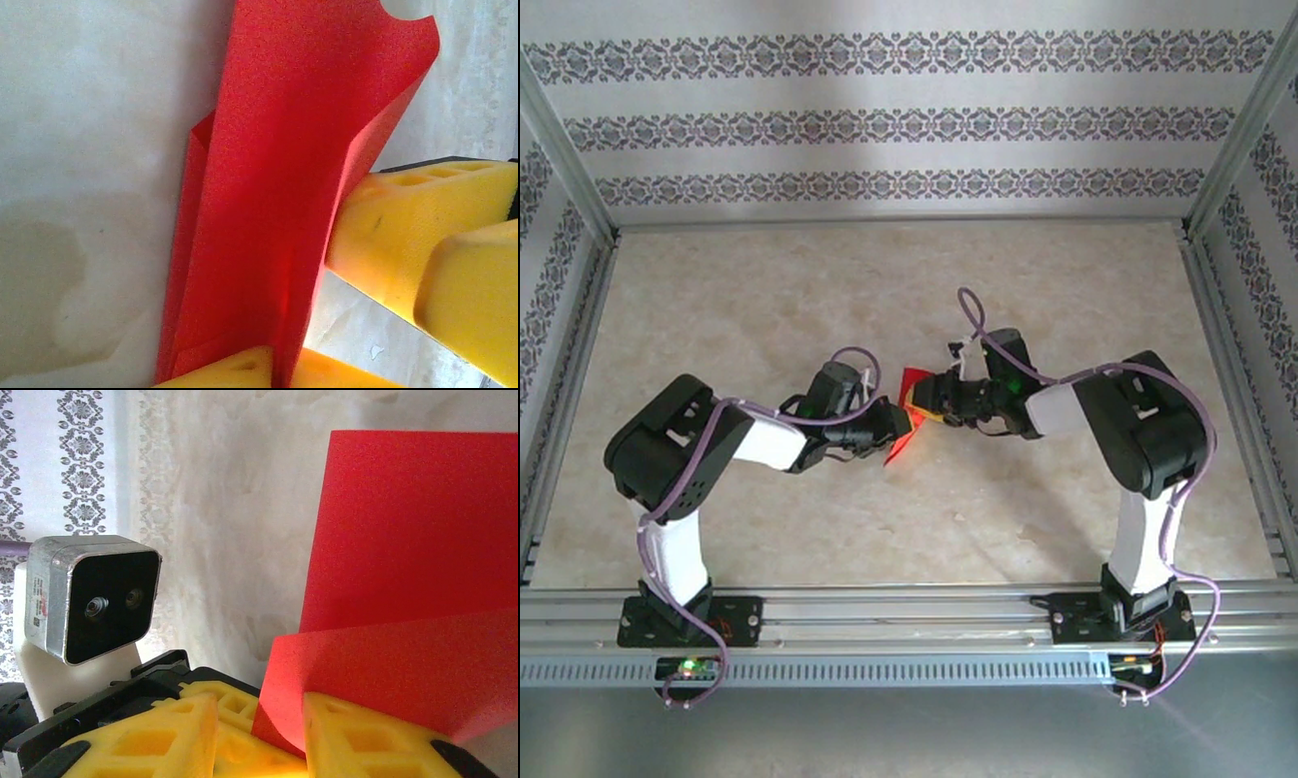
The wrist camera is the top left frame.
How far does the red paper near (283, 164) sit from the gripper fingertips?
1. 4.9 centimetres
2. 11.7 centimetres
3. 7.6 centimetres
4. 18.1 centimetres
1
